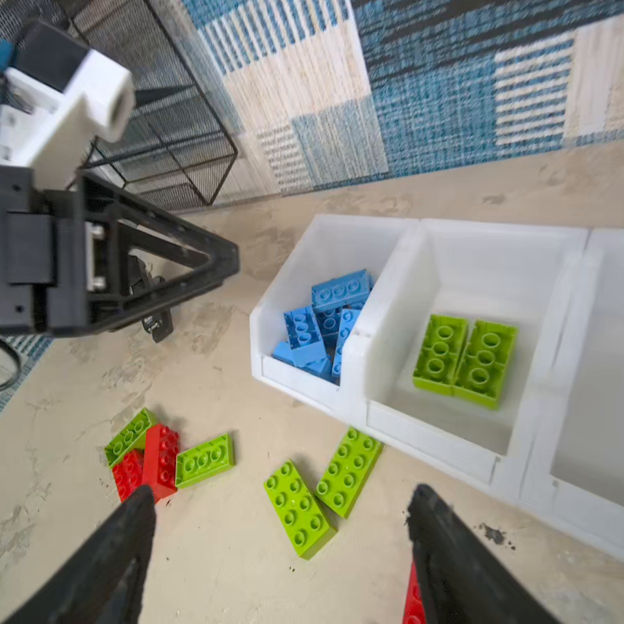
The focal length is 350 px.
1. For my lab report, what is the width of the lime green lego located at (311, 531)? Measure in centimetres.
3.3
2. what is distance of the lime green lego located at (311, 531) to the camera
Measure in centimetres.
27.0
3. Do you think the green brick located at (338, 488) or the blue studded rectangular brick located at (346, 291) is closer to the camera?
green brick
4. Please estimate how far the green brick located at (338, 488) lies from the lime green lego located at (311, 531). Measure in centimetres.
3.8
